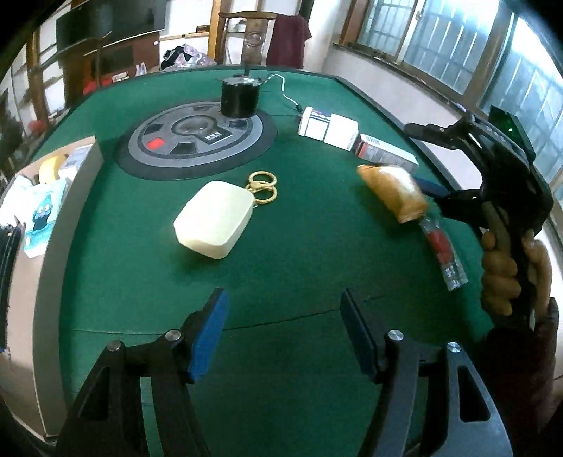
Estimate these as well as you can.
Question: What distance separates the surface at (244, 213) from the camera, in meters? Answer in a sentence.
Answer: The surface at (244, 213) has a depth from the camera of 0.159 m.

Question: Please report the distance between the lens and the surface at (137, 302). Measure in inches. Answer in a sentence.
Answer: Along the camera's viewing axis, the surface at (137, 302) is 4.8 in out.

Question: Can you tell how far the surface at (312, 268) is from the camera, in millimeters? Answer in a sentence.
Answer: In this image, the depth of the surface at (312, 268) is roughly 164 mm.

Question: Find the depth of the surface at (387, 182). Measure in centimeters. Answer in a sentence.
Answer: The range from the camera to the surface at (387, 182) is 20.8 cm.

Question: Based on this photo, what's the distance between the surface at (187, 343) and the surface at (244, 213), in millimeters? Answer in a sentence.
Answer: The surface at (187, 343) and the surface at (244, 213) are 107 mm apart.

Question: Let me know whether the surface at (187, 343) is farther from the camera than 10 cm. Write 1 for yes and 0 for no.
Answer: 0

